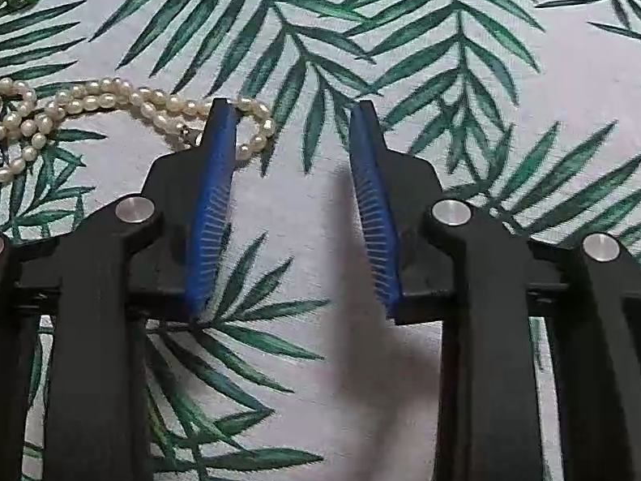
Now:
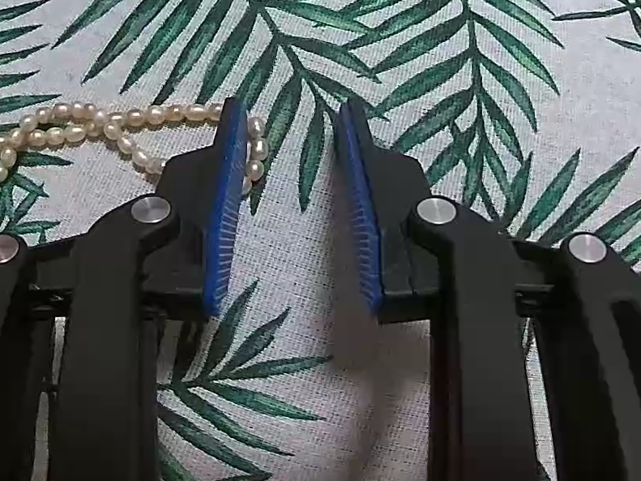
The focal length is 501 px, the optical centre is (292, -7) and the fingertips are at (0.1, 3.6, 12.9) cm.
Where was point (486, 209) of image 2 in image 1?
[470, 172]
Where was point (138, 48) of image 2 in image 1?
[165, 39]
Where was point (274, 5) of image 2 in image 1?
[283, 0]
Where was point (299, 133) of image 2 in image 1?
[304, 107]
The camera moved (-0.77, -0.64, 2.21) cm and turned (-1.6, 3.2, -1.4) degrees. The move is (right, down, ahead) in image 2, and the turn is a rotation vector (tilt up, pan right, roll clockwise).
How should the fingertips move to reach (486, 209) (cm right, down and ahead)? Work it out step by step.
Same point in image 1: (470, 172)
Lens distortion: too large to triangulate
Depth by eye ~ 11.3 cm
Right of the camera ~ 5.0 cm
Down from the camera ~ 5.6 cm
Offset = (right, down, depth) - fingertips = (5.0, 5.6, 11.3) - (0.1, 3.6, 12.9) = (4.9, 2.0, -1.6) cm
Between the fingers? maybe
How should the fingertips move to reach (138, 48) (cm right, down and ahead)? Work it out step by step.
Same point in image 1: (165, 39)
Lens distortion: small
Without the rotation = (165, 39) rotated by (1.6, -3.2, 1.4) degrees = (134, 22)
Parallax in y = 22 - 48 = -26 px
Pixels from centre = 22 - (-7) = 29 px
Depth = (focal length * move down - pixels from centre * move ahead) / parallax = (501 * (-0.64) - 29 * 2.21) / (-26) = (-320.64 - 64.09) / (-26) = -384.73 / (-26) = 14.8 cm
Right of the camera ~ -4.7 cm
Down from the camera ~ 1.7 cm
Offset = (right, down, depth) - fingertips = (-4.7, 1.7, 14.8) - (0.1, 3.6, 12.9) = (-4.8, -1.9, 1.9) cm
Between the fingers? no
